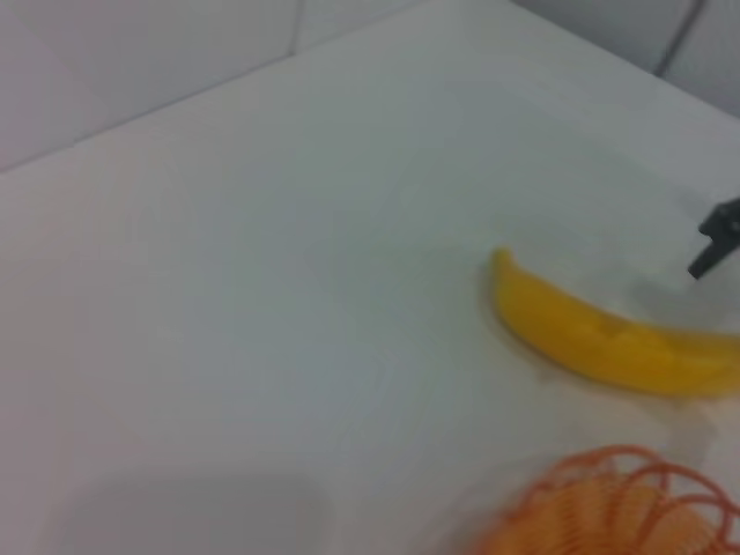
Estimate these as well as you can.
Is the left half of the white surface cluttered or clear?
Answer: The left half of the white surface is clear, with only a soft shadow on it.
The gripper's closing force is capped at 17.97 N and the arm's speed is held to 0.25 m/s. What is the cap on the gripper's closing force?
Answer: 17.97 N
distance from camera to the banana near (601, 335), in meters? Number only.
Answer: 0.407
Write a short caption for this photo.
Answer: A yellow banana lies on a white surface near an orange basket.
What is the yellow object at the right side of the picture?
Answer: It is a banana, partly cut off by the right edge.
Checking: how far is the spot at (422, 160) from my camera right now, in meters? Number only.
Answer: 0.556
